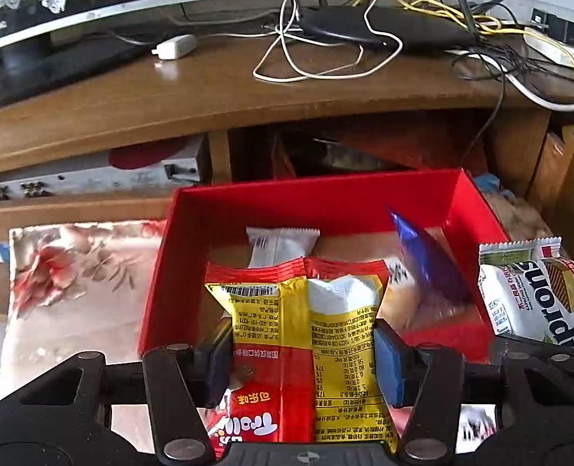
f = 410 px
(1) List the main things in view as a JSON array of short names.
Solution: ["snack bag", "open red box", "blue-purple packet", "white packet", "packet at right edge", "floral cloth", "wooden shelf", "cables", "black gripper"]
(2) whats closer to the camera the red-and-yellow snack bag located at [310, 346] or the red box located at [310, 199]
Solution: the red-and-yellow snack bag
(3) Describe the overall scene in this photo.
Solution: A black two-fingered gripper is holding a shiny snack packet in front of an open box that has other packets in it. Behind the box is a wooden desk or shelf with loose cables on top and things stored underneath. A floral cloth lies to the left, and another packet is at the right edge.
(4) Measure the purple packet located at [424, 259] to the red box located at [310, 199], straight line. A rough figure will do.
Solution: ~13 centimeters
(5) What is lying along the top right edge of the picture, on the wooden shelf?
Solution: A tangle of cables
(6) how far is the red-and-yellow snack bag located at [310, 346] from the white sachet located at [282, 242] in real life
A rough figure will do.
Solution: ~23 centimeters
